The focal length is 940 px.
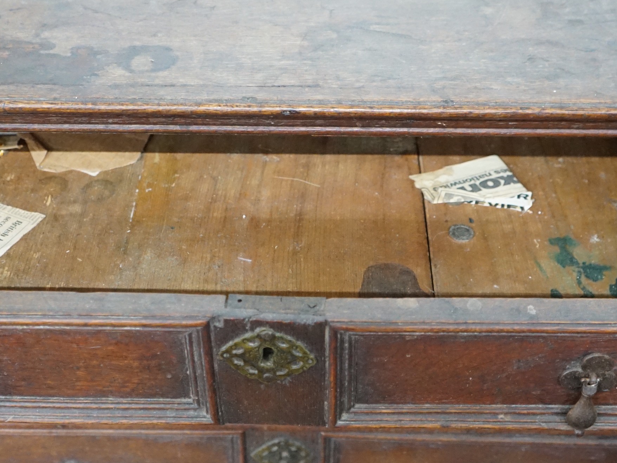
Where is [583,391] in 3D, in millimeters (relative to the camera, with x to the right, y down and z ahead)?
(269, 157, 917)

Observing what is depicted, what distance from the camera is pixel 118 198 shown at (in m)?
1.19

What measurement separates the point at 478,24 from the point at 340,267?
0.31 m

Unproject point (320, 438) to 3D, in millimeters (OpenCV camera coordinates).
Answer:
(15, 255, 1144)

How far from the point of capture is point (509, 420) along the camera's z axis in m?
0.97

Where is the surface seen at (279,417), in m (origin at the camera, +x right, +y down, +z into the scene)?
(-0.03, 0.20, 0.99)

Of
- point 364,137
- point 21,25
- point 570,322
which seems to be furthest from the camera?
point 364,137

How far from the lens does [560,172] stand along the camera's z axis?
4.11 feet

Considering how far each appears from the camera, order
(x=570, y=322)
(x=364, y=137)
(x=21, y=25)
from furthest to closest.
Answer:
1. (x=364, y=137)
2. (x=21, y=25)
3. (x=570, y=322)

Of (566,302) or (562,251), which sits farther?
(562,251)

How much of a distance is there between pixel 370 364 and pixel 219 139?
49 cm

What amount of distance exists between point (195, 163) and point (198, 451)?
38 centimetres

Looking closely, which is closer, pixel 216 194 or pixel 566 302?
pixel 566 302

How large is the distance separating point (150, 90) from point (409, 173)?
0.43 meters

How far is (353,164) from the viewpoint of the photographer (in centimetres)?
126

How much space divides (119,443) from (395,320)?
0.47 m

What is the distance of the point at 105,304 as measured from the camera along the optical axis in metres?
0.87

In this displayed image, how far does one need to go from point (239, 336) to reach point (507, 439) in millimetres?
424

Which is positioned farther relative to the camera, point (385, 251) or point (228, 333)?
point (385, 251)

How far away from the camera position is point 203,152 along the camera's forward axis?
127 cm

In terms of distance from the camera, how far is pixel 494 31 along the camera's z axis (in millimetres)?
1027

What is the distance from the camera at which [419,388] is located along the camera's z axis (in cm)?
94

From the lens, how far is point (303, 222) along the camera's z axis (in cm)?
116
